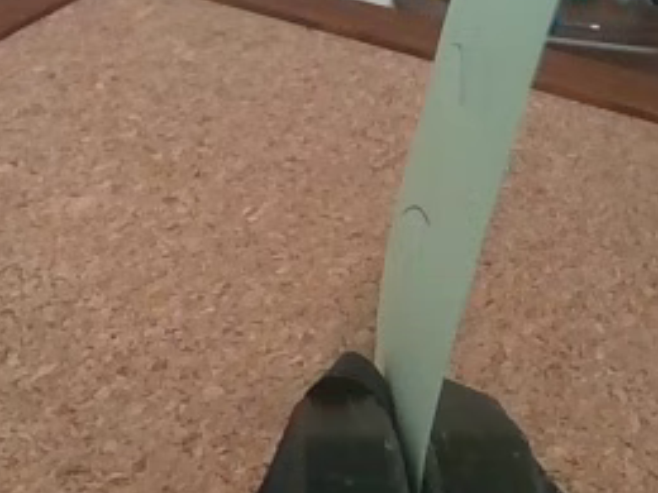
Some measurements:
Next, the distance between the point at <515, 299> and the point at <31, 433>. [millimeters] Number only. 83
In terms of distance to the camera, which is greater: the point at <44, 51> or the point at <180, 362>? point at <44, 51>
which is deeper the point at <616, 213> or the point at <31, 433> point at <616, 213>
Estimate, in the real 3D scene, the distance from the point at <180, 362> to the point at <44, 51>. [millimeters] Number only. 116
